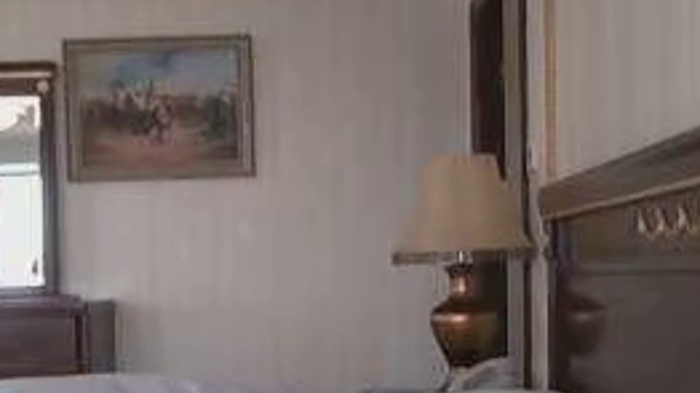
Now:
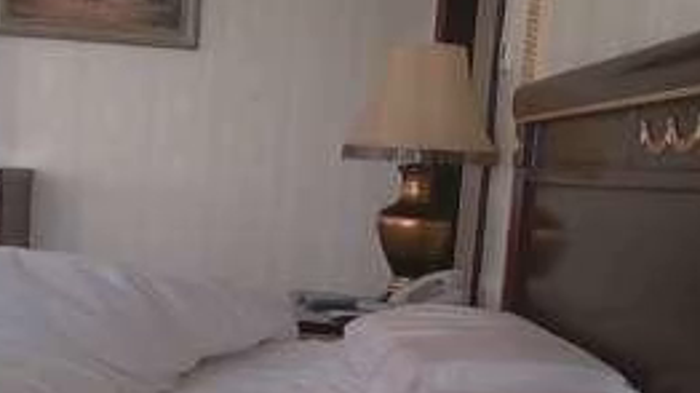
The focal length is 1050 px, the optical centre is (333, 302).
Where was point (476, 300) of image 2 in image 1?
[529, 383]
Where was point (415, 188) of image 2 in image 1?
[462, 286]
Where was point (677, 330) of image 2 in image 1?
[685, 392]
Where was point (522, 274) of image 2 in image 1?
[564, 356]
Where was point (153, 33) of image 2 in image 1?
[214, 166]
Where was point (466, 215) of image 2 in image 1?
[513, 305]
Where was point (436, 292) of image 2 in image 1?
[489, 379]
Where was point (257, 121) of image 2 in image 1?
[316, 236]
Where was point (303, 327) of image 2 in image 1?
out of view
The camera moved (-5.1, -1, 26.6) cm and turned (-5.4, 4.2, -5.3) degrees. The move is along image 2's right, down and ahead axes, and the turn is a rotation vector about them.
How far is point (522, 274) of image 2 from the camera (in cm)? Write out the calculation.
Same point in image 1: (564, 356)
Lens distortion: small
With the camera's turn undone = (564, 356) rotated by (5.4, -4.2, 5.3) degrees = (483, 274)
Shift in x = 483 - 522 = -39 px
Pixels from centre = 483 - 333 = 150 px
Depth = (focal length * move right - pixels from centre * move ahead) / shift = (1050 * (-5.1) - 150 * 26.6) / (-39) = (-5355 - 3990) / (-39) = -9345 / (-39) = 239.6 cm
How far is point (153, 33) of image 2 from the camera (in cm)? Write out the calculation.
Same point in image 1: (214, 166)
Lens distortion: small
With the camera's turn undone = (214, 166) rotated by (5.4, -4.2, 5.3) degrees = (151, 47)
Shift in y = 47 - 33 = 14 px
Pixels from centre = 47 - 302 = -255 px
Depth = (focal length * move down - pixels from centre * move ahead) / shift = (1050 * (-1) - (-255) * 26.6) / 14 = (-1050 - (-6783)) / 14 = 5733 / 14 = 409.5 cm
